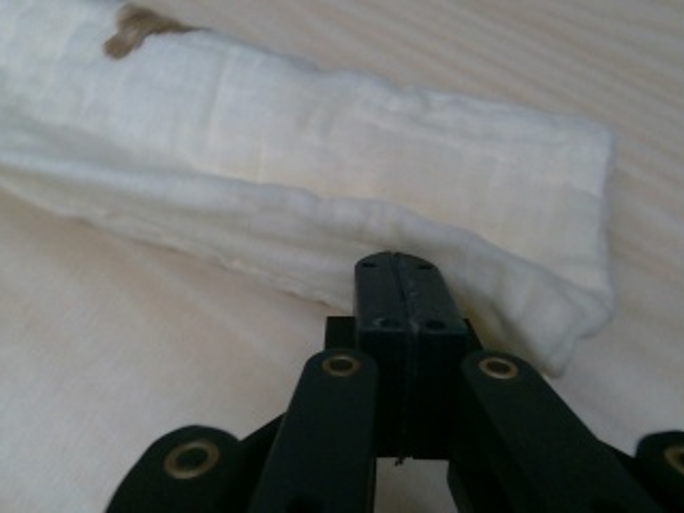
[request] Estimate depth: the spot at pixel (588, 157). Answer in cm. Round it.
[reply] roughly 10 centimetres
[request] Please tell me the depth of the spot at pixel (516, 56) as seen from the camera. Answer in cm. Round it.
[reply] roughly 15 centimetres
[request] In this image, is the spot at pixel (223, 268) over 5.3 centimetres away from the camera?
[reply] yes
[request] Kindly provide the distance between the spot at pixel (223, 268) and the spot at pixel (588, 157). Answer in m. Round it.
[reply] roughly 0.08 metres
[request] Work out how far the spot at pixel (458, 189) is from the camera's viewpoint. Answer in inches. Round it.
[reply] roughly 4 inches
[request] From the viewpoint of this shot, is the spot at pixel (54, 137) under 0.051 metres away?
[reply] no
